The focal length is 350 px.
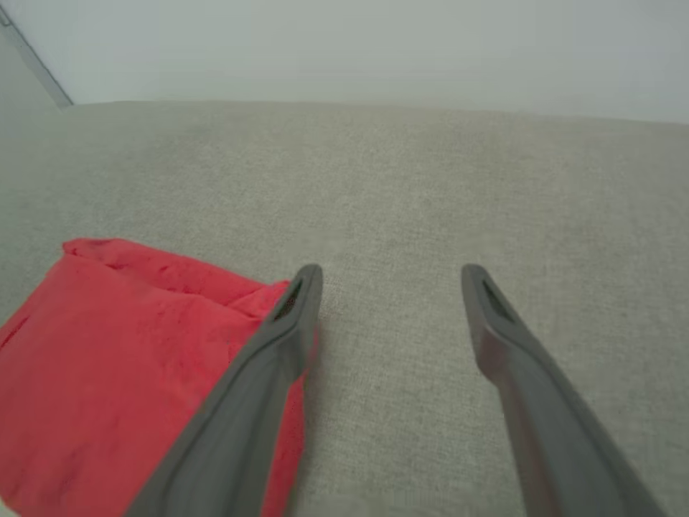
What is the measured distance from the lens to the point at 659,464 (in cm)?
14.7

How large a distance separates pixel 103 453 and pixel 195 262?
0.121m

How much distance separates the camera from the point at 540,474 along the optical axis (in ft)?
0.185

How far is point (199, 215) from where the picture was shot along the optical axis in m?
0.316

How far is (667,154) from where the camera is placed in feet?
0.923

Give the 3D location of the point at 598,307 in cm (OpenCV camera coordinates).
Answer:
(15.5, 3.0, 19.7)

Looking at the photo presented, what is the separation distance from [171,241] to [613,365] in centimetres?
32.2

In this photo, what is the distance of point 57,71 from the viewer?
865mm

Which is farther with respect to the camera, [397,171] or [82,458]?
[397,171]

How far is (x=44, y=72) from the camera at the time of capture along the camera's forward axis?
878mm

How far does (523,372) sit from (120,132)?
547 millimetres

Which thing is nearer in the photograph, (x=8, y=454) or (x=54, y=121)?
(x=8, y=454)

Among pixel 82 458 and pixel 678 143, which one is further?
pixel 678 143

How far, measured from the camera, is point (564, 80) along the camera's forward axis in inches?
18.31

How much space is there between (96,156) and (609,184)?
0.530 m

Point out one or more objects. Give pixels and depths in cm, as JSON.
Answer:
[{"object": "garment", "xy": [102, 352], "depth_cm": 20.8}]

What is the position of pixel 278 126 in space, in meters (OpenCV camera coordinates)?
(-0.074, -0.152, 0.412)

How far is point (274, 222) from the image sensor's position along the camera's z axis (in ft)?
0.959
